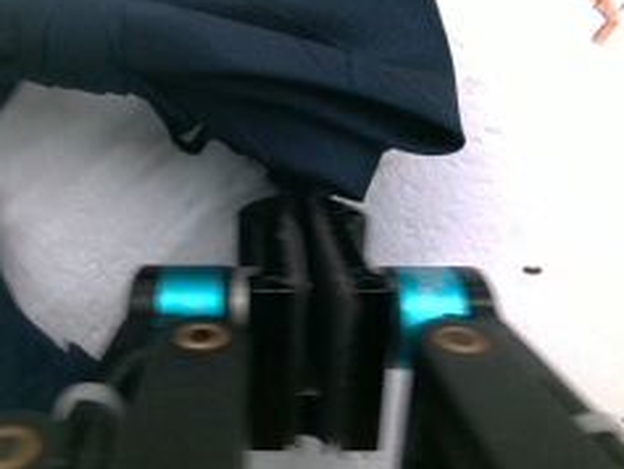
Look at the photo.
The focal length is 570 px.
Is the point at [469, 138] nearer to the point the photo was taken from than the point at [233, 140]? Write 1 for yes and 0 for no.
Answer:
0
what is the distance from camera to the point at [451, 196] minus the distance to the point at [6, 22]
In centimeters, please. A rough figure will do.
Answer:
4 cm farther.
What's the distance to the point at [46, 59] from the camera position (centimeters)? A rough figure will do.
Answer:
9 cm.
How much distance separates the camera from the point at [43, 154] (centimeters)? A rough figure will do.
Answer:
It's 11 cm away.
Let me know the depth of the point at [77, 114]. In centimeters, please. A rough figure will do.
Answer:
Somewhere near 11 cm.
